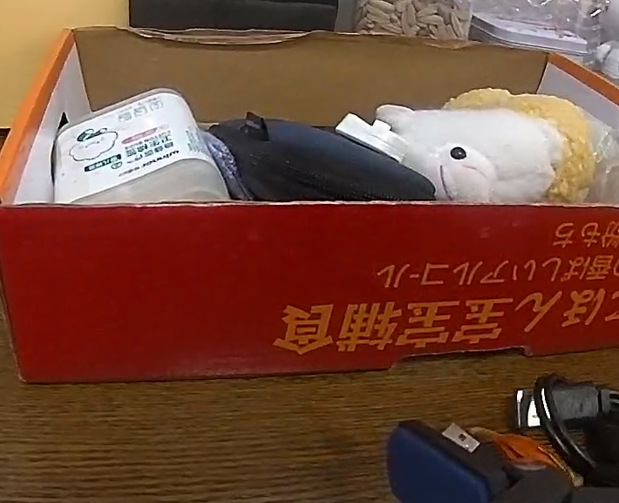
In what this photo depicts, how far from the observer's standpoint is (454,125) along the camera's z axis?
0.902 feet

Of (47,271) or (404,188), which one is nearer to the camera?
(47,271)

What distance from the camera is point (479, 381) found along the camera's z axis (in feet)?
0.78

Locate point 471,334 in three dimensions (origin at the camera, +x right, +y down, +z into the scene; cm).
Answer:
(6.0, 3.0, 23.4)

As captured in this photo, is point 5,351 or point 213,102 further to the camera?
point 213,102

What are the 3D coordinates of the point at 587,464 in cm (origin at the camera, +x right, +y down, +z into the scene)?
(9.5, 6.8, 19.5)

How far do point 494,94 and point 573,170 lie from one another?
6.5 centimetres

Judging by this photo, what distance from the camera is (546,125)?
28.6cm

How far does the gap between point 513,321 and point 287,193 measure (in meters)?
0.10

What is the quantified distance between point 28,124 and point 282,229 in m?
0.11

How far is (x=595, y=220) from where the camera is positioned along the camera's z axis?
0.706ft

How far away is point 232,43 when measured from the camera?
381 mm

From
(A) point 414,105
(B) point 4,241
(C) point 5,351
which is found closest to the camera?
(B) point 4,241

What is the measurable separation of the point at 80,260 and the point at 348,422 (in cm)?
10.2

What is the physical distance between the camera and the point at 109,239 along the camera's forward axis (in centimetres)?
17.9

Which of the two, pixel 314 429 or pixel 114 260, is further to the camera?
pixel 314 429

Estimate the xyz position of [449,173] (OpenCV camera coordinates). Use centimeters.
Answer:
(5.7, -3.1, 26.0)

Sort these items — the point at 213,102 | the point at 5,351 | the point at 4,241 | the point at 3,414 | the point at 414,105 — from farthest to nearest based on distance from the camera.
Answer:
1. the point at 414,105
2. the point at 213,102
3. the point at 5,351
4. the point at 3,414
5. the point at 4,241

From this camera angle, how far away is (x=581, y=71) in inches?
15.71

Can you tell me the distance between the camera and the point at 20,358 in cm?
19.8

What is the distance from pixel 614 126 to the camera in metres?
0.37

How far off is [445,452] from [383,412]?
97 mm

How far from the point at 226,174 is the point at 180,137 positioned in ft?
0.07
